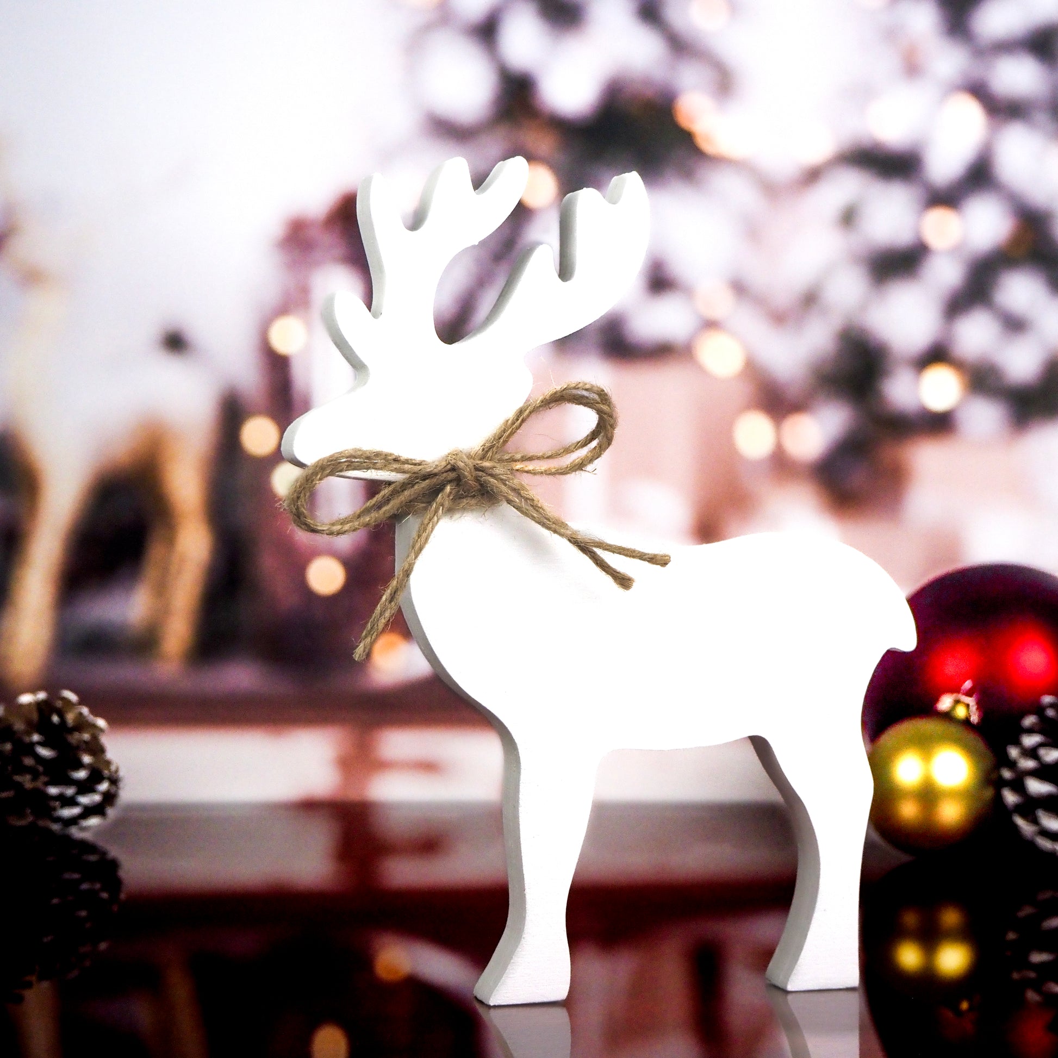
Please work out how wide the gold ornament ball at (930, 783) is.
It's about 1.6 inches across.

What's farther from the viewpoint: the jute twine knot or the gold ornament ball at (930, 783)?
the gold ornament ball

